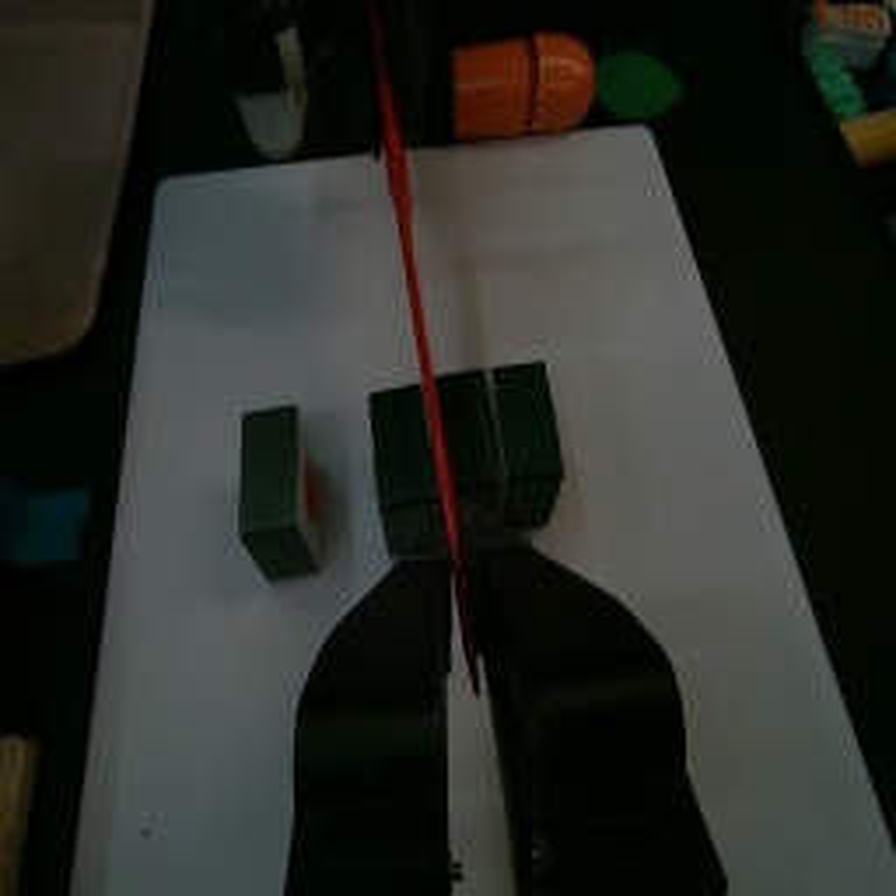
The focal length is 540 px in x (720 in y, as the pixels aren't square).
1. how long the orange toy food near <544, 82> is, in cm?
7.3 cm.
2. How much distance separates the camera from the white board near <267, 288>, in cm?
25.6 cm.
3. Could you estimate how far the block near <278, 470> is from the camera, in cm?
18.3 cm.
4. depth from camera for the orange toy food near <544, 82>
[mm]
277 mm.
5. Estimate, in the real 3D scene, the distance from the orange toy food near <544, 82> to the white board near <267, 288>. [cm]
16.1 cm.
